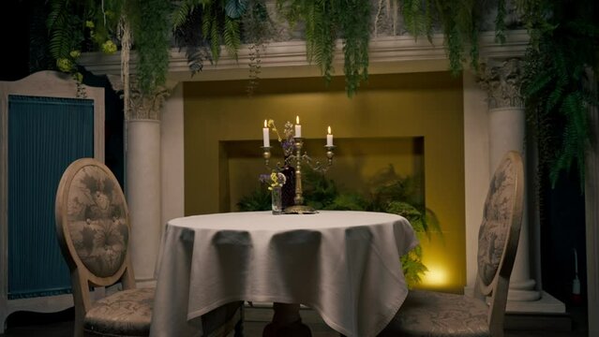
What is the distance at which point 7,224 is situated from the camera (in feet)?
12.1

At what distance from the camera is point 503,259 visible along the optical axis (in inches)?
74.1

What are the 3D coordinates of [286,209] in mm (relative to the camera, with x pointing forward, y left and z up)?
(2537, 60, -188)

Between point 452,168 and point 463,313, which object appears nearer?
point 463,313

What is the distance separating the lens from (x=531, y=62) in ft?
11.6

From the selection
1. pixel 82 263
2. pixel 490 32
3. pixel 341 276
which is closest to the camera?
pixel 341 276

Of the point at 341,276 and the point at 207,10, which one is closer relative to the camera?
the point at 341,276

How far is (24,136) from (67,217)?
189 centimetres

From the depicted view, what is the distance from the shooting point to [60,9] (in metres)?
3.82

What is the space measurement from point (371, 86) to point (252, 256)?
9.45 feet

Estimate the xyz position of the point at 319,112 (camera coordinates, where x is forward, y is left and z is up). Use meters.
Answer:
(4.50, -0.16, 0.46)

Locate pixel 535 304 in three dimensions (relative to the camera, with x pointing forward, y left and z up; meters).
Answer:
(3.75, -1.61, -0.93)

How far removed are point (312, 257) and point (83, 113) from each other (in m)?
2.74

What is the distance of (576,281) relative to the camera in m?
4.53

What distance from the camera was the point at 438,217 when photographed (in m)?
4.34

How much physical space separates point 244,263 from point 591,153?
2.54m

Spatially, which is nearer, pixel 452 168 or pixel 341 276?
pixel 341 276

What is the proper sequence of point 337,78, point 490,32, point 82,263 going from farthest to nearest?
point 337,78
point 490,32
point 82,263

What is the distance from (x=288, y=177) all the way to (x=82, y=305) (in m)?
1.03

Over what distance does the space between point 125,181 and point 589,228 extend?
3380mm

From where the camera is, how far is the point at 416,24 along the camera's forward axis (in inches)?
139

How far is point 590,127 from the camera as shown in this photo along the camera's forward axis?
3.36m

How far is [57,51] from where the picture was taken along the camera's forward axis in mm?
3826
